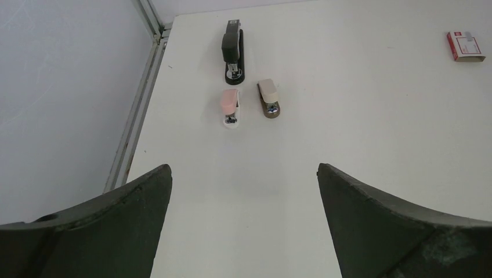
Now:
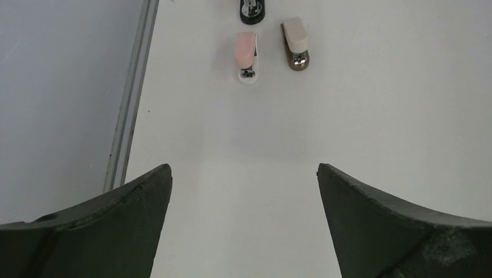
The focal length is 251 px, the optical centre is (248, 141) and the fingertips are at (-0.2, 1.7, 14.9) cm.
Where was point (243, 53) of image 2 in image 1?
[227, 103]
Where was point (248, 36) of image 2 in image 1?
[231, 91]
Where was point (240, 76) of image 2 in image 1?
[225, 122]
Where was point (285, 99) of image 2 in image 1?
[262, 140]
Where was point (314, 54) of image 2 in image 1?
[283, 106]
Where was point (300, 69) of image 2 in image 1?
[273, 116]
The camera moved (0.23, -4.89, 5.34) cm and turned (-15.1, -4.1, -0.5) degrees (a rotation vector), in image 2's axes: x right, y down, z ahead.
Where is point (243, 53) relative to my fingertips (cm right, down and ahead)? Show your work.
In image 1: (227, 103)
Lens distortion: small
Without the rotation = (227, 103) rotated by (15.1, 4.1, 0.5) degrees = (245, 31)
Shift in y = 31 - 53 = -22 px
Pixels from centre = 31 - 141 = -110 px
Depth = (focal length * move down - pixels from centre * move ahead) / shift = (251 * (-4.89) - (-110) * 5.34) / (-22) = (-1227.39 - (-587.4)) / (-22) = -639.99 / (-22) = 29.1 cm
Right of the camera = (x - centre x) * depth / focal length = (243 - 248) * 29.1 / 251 = -0.6 cm
Down from the camera = (y - centre y) * depth / focal length = (53 - 141) * 29.1 / 251 = -10.2 cm
From the fingertips = (right, down, depth) - fingertips = (-0.6, -10.2, 29.1) - (-0.2, 1.7, 14.9) = (-0.4, -11.9, 14.2) cm
Would the fingertips close on that exact spot? no
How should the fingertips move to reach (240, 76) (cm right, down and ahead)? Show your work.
In image 1: (225, 122)
Lens distortion: small
Without the rotation = (225, 122) rotated by (15.1, 4.1, 0.5) degrees = (243, 53)
Shift in y = 53 - 76 = -23 px
Pixels from centre = 53 - 141 = -88 px
Depth = (focal length * move down - pixels from centre * move ahead) / shift = (251 * (-4.89) - (-88) * 5.34) / (-23) = (-1227.39 - (-469.92)) / (-23) = -757.47 / (-23) = 32.9 cm
Right of the camera = (x - centre x) * depth / focal length = (240 - 248) * 32.9 / 251 = -1.0 cm
Down from the camera = (y - centre y) * depth / focal length = (76 - 141) * 32.9 / 251 = -8.5 cm
From the fingertips = (right, down, depth) - fingertips = (-1.0, -8.5, 32.9) - (-0.2, 1.7, 14.9) = (-0.8, -10.2, 18.0) cm
Would the fingertips close on that exact spot? no
